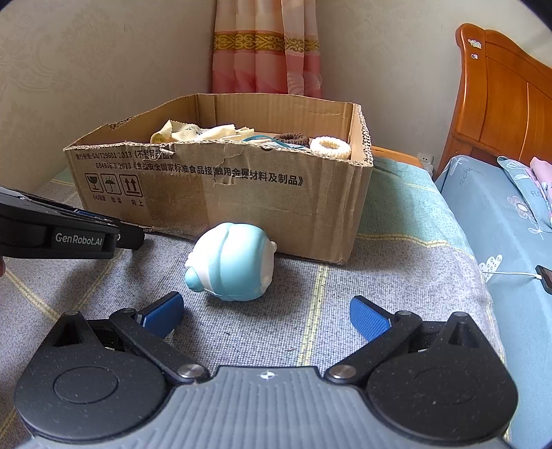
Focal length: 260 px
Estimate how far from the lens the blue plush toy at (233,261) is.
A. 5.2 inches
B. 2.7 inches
A
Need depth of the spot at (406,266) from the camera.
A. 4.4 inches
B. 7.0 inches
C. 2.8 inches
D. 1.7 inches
B
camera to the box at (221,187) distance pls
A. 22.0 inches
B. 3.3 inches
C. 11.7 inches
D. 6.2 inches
D
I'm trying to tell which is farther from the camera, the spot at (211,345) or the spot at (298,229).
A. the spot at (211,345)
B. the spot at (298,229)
B
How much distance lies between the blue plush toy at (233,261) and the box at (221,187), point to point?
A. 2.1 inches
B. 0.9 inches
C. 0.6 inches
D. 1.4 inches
A
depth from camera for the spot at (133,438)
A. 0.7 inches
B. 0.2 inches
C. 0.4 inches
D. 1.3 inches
D
